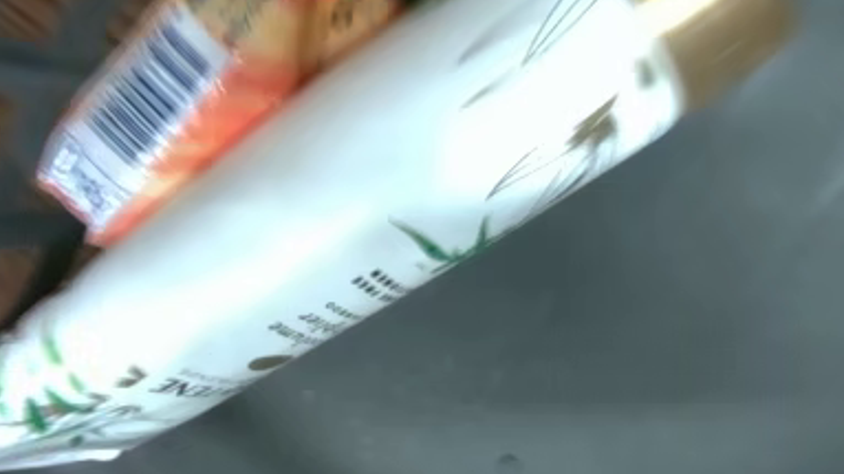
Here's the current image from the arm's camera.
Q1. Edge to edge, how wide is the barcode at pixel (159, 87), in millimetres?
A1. 13 millimetres

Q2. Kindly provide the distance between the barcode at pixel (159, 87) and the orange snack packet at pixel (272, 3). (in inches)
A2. 1.0 inches

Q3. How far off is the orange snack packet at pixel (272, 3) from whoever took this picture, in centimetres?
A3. 13.2 centimetres

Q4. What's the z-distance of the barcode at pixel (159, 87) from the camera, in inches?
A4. 5.3 inches

